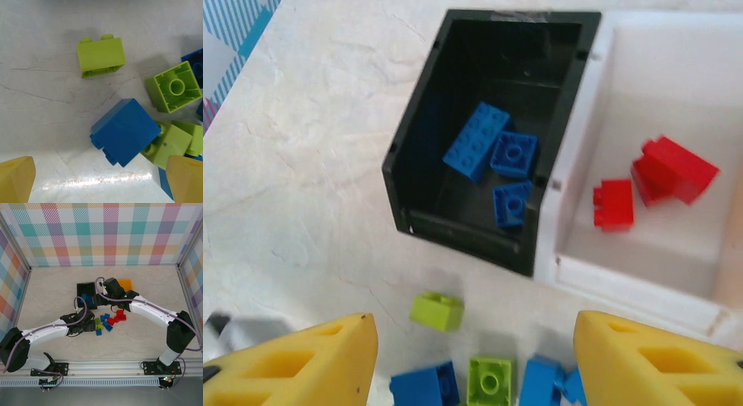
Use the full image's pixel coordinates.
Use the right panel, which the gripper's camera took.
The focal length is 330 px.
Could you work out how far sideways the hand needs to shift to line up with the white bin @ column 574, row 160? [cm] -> 6 cm right, approximately.
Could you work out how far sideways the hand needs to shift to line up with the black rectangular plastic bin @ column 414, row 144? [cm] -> 4 cm left, approximately.
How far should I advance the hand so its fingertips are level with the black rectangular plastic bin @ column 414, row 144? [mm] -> 183 mm in the pointing direction.
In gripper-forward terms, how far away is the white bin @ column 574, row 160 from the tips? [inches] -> That'd be 5 in.
